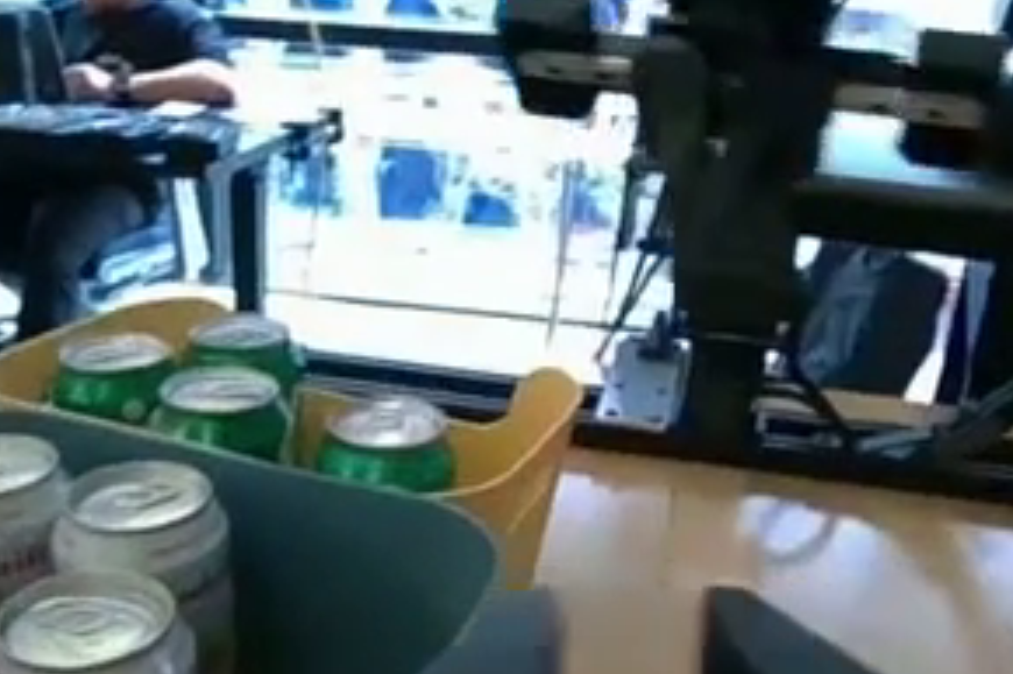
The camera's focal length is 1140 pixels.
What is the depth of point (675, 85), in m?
0.40
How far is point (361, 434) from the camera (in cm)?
49.1
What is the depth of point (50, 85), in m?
2.29
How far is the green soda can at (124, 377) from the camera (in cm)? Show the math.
True span ≈ 5.1 cm
Edge pixels: (57, 377), (169, 377)
Span in pixels = 169 - 57 = 112 px
Distance from the camera = focal length · true span / span in pixels = 1140 · 5.1 / 112 = 51.9 cm
